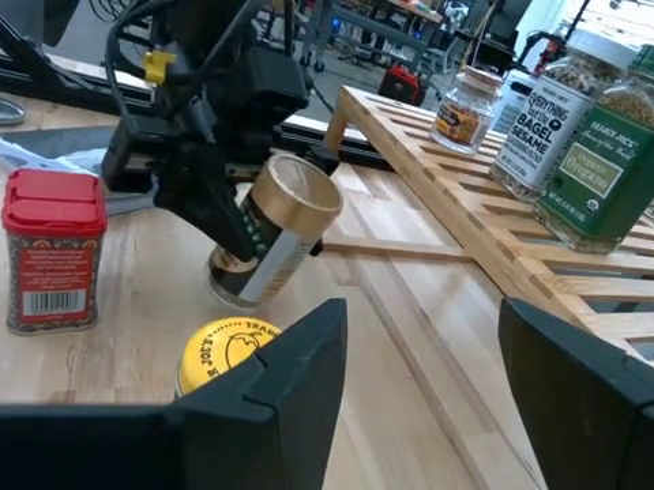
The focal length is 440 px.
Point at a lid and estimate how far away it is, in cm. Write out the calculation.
Pixel: (222, 345)
Edge pixels: (178, 370), (260, 321)
Apparent size = sqrt((260 - 178)^2 + (370 - 321)^2) = 96 px
True size: about 3.8 cm
Distance = focal length * true size / apparent size = 440 * 3.8 / 96 = 17.4 cm
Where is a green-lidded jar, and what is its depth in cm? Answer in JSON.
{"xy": [636, 134], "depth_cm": 22.0}
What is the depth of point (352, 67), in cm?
523.4
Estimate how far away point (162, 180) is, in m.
0.29
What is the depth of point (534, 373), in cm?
8.4
